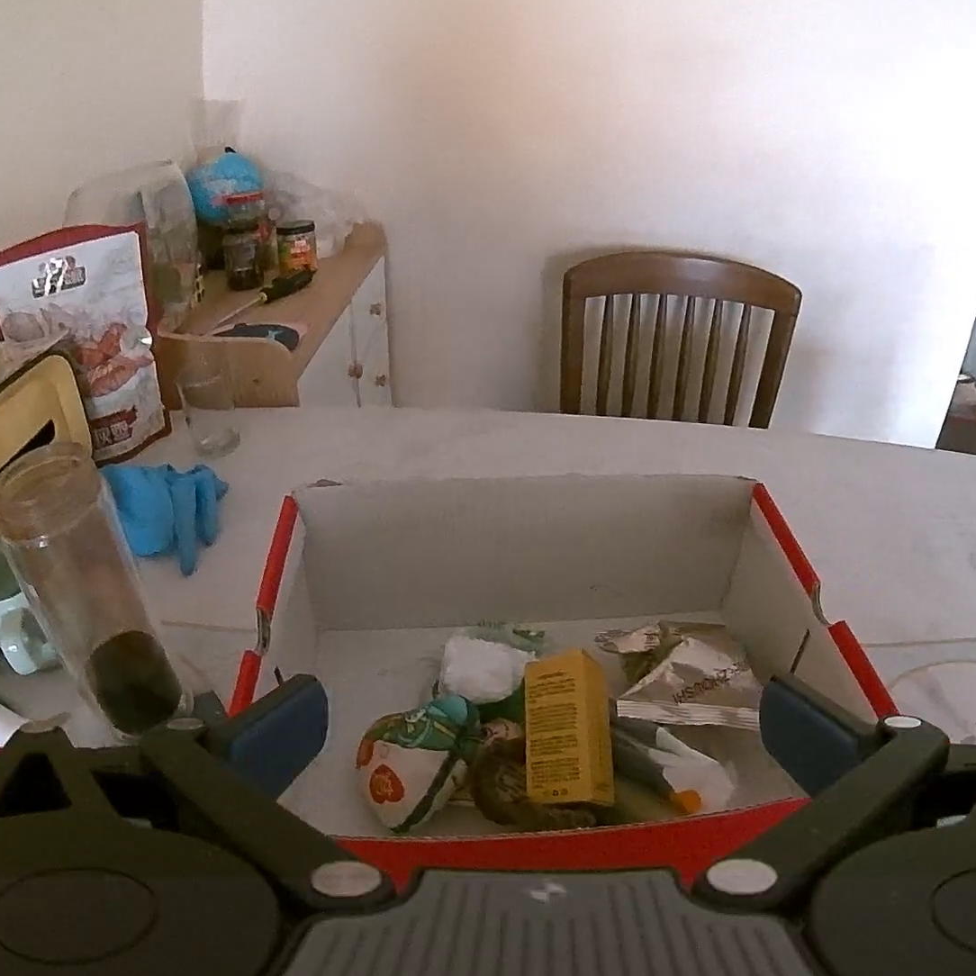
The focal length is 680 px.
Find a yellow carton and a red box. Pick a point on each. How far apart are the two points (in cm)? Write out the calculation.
Yellow carton: at (566, 735), depth ≈ 26.2 cm
Red box: at (823, 631), depth ≈ 27.9 cm
Difference in the image plane ≈ 11.9 cm
Depth difference = 27.9 − 26.2 = 1.7 cm
Total distance = √(difference in the image plane² + depth difference²) = √(11.9² + 1.7²) = 12.0 cm
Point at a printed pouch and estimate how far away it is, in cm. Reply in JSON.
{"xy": [409, 766], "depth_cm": 26.0}
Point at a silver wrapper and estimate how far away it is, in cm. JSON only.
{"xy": [688, 685], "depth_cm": 29.4}
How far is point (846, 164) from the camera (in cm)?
83.8
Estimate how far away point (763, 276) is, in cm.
95.1
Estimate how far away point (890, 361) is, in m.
1.035
